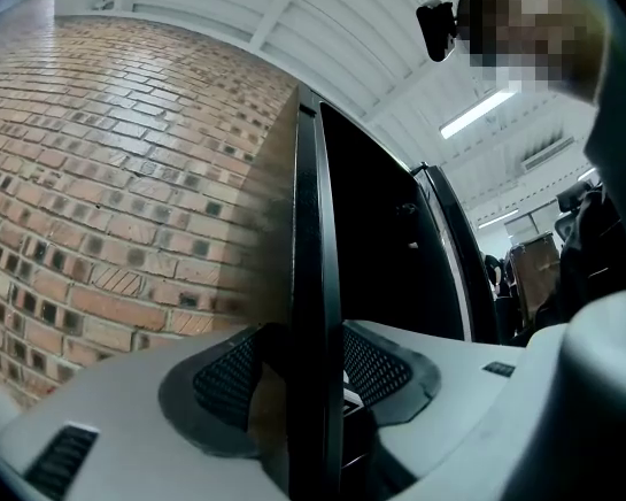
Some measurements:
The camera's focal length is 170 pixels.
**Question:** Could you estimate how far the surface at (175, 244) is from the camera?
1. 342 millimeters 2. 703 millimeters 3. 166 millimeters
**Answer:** 1.

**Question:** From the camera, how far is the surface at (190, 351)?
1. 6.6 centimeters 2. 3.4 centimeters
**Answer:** 1.

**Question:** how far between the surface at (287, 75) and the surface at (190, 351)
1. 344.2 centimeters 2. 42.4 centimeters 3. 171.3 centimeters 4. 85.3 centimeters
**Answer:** 3.

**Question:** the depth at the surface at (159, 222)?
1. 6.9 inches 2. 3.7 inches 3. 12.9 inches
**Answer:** 3.

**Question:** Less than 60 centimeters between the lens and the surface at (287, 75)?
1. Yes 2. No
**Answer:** 2.

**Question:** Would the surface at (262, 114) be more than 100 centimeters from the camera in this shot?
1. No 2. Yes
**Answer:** 1.

